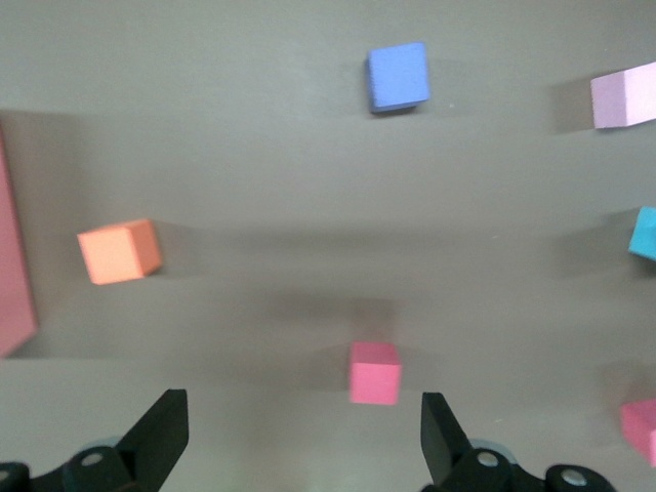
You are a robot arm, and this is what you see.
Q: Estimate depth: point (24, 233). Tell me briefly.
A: Estimated at 20.6 inches.
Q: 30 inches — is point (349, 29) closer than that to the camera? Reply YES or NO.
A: YES
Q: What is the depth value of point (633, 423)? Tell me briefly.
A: 22.6 inches.
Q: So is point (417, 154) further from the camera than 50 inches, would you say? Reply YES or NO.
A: NO
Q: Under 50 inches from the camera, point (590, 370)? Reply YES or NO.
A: YES
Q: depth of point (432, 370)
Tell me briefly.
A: I'd say 22.7 inches.
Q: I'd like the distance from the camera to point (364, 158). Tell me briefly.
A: Roughly 19.7 inches from the viewpoint.
